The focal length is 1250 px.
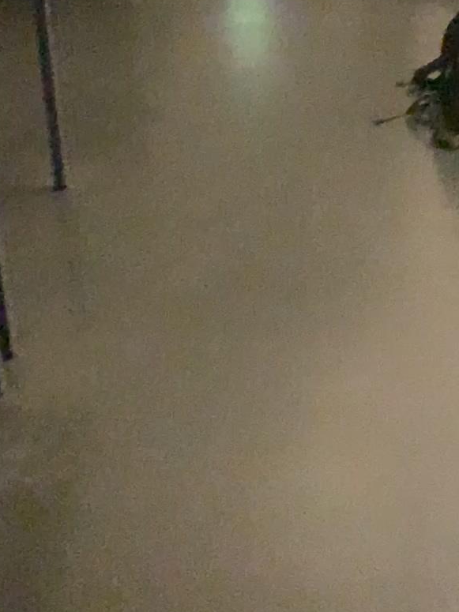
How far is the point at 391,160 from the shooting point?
321 cm

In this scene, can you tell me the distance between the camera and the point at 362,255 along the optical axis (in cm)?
280

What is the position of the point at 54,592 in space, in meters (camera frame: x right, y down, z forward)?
(-0.27, 0.44, 1.93)

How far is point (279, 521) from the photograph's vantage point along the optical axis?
2.06 m

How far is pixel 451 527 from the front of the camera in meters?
2.03

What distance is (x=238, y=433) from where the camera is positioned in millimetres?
2270

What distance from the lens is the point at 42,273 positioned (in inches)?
110

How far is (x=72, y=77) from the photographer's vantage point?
3.83 m

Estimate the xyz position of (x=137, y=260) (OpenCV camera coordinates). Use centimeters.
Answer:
(-21, -10, 281)

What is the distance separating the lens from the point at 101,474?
218 centimetres

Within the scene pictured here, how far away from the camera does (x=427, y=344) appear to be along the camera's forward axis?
2490 mm
